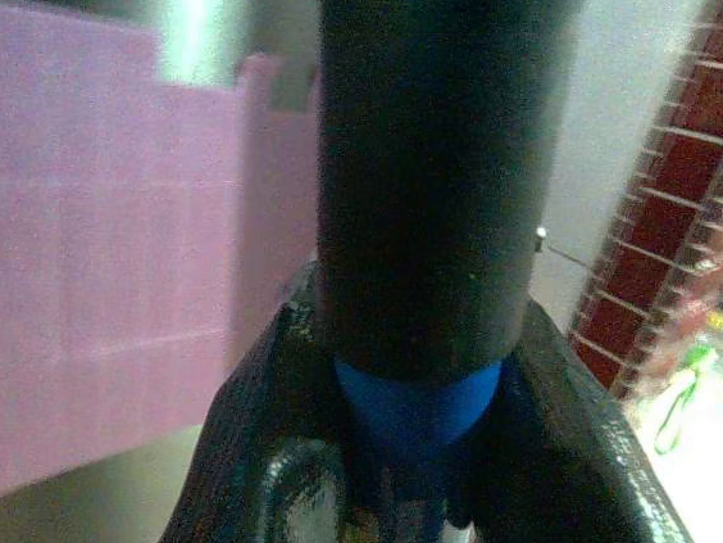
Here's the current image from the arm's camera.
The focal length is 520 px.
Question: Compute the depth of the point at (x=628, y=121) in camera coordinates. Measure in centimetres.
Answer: The camera is 41.8 centimetres from the point at (x=628, y=121).

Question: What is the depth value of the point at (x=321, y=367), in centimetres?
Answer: Roughly 6.4 centimetres.

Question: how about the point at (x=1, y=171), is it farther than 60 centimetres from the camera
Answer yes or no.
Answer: no

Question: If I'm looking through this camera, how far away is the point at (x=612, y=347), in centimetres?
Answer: 46.0 centimetres.

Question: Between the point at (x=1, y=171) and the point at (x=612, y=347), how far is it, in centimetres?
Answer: Somewhere around 49.7 centimetres.

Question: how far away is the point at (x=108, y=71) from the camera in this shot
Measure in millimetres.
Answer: Estimated at 360 millimetres.

